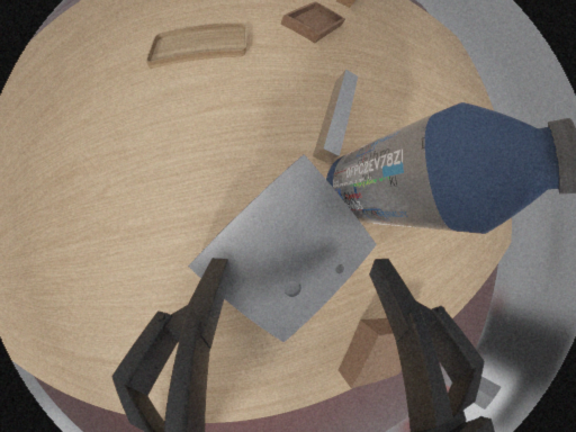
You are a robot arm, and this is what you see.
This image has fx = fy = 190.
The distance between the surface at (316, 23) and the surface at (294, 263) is 29.7cm.
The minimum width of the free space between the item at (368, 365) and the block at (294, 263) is 8.7cm.
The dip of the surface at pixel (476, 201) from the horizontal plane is 60 deg.
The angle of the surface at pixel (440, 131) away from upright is 0 deg.
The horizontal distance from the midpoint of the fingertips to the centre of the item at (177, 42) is 23.7cm.
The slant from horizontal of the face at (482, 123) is 60 deg.
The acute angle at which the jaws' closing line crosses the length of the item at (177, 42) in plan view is 6 deg.
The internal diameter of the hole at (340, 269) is 0.7cm.
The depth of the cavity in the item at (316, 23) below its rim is 1.3cm.
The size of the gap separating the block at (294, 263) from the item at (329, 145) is 2.5cm.
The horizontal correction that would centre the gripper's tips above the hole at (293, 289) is 2.1cm.
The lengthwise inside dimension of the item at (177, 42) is 10.6cm.
